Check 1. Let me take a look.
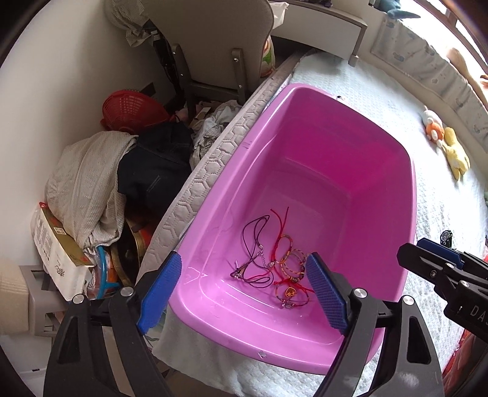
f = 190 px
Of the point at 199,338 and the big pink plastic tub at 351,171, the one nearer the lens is the point at 199,338.
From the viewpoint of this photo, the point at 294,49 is 25.8 in away.
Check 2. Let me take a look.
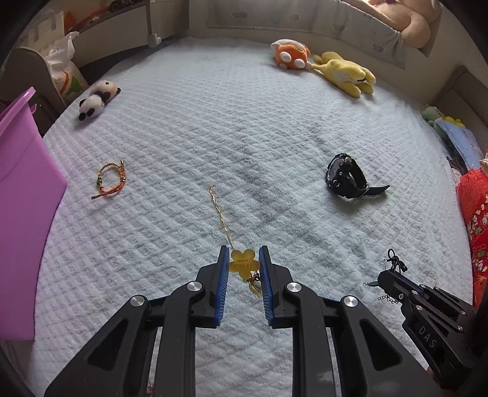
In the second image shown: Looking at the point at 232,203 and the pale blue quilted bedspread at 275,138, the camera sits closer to the point at 232,203.
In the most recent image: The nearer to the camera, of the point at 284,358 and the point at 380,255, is the point at 284,358.
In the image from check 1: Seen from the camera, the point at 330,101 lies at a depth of 9.5 in.
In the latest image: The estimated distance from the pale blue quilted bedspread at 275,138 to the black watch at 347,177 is 5.3 in.
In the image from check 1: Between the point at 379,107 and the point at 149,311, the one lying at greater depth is the point at 379,107.
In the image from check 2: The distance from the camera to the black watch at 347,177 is 8.9 in.
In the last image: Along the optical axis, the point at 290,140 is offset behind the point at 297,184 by 1.7 in.
